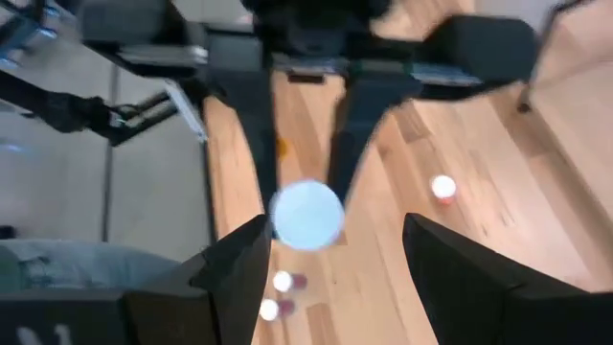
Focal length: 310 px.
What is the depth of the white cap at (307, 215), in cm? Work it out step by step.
Physical size: about 2.6 cm
Opposite edges: (294, 183), (321, 247)
Size in pixels = sqrt((321 - 294)^2 + (247 - 183)^2) = 69 px
Depth = focal length * physical size / size in pixels = 310 * 2.6 / 69 = 11.7 cm
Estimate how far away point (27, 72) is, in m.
2.684
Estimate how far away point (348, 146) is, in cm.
14.1
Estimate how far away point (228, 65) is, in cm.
12.5
